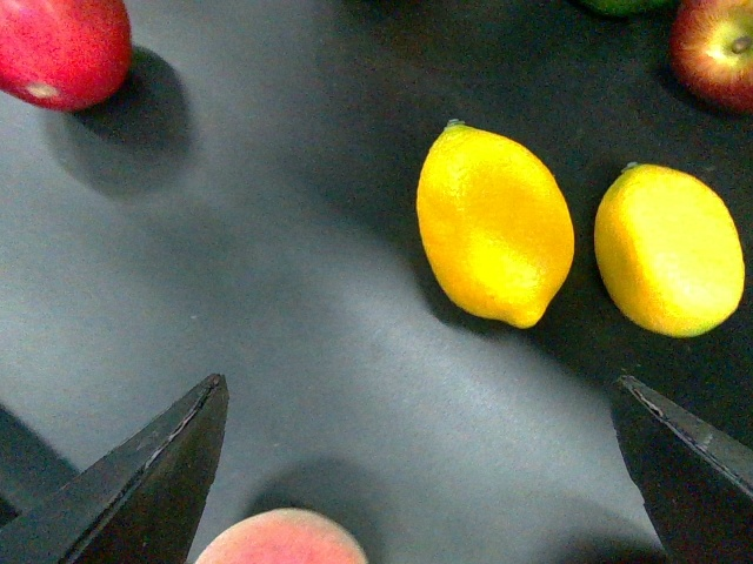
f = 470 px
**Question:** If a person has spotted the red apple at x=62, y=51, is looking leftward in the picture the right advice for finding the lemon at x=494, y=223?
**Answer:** no

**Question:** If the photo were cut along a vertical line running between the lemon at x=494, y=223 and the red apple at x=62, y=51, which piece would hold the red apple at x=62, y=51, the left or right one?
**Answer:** left

